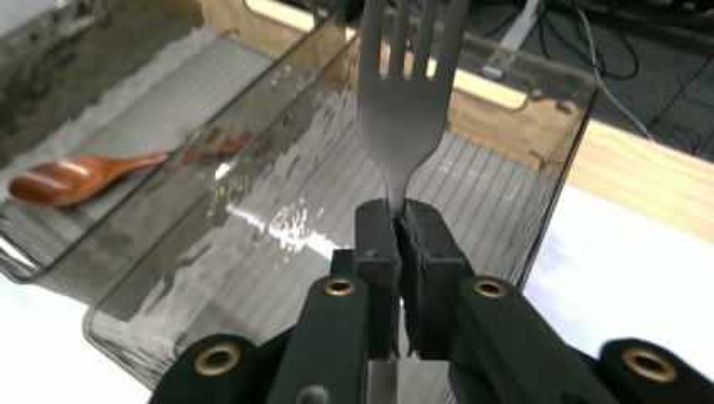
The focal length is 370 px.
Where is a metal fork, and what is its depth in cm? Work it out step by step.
Location: (403, 101)
Edges: (357, 93), (446, 109)
Size in pixels = sqrt((446 - 357)^2 + (109 - 93)^2) = 90 px
Real size ≈ 2.1 cm
Distance = focal length * real size / size in pixels = 370 * 2.1 / 90 = 8.6 cm
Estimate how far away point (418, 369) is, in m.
0.209
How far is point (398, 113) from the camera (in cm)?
8.4
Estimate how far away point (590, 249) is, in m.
0.242
